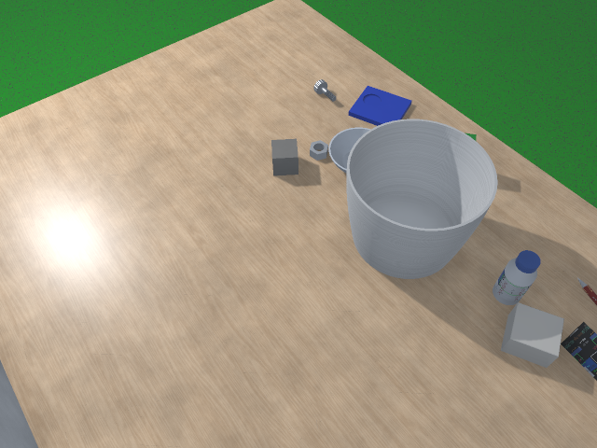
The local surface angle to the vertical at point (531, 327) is 90°.
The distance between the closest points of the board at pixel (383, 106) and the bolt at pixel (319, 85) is 37 mm.
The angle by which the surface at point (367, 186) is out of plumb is 9°.
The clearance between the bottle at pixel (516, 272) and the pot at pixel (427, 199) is 64 mm.
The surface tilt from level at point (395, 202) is 0°.
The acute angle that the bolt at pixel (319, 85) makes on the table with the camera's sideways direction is 55°.
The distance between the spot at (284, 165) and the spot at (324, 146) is 93 mm.
